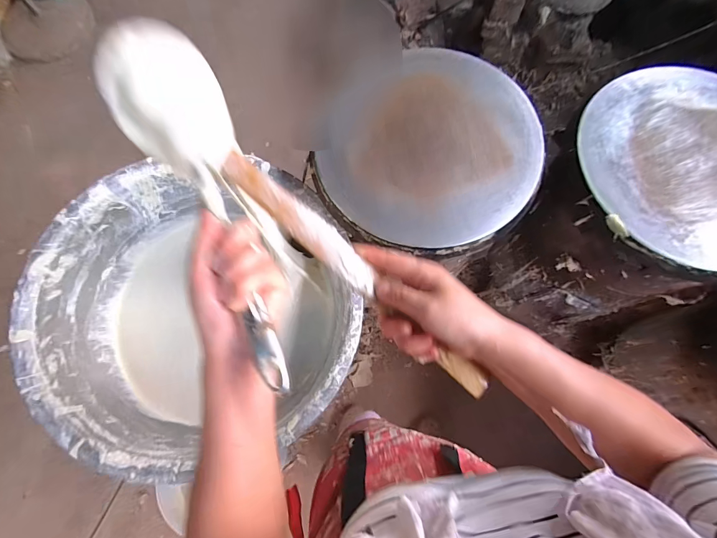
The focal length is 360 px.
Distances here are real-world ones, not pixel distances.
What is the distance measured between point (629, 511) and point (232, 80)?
6.550ft

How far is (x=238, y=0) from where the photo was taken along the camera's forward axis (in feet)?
5.41

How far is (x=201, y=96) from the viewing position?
0.33 meters

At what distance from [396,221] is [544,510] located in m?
0.40

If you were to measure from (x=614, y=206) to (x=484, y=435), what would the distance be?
616 mm

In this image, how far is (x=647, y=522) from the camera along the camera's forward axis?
20.8 centimetres

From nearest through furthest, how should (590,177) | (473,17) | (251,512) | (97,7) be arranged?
(251,512)
(590,177)
(473,17)
(97,7)

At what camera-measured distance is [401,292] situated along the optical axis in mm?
313

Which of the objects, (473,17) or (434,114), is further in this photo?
(473,17)

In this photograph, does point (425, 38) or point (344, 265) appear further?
point (425, 38)

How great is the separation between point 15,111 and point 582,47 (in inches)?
95.16

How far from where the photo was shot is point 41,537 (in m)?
1.17

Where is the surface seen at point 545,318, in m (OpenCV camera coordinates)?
(0.493, 0.130, 0.948)

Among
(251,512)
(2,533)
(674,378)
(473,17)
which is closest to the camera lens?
(251,512)

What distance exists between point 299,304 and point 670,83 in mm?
760

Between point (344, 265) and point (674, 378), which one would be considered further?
point (674, 378)

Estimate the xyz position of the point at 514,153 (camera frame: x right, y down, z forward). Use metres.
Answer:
(0.250, -0.185, 0.576)

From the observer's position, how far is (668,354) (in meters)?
0.75

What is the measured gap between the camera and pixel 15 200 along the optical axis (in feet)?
4.75

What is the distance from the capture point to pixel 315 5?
1539 mm

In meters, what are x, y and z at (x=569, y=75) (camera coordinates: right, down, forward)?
(0.846, -0.776, 1.445)

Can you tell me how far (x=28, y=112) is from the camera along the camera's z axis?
1.64 metres

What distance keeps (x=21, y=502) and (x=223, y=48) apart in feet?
6.41
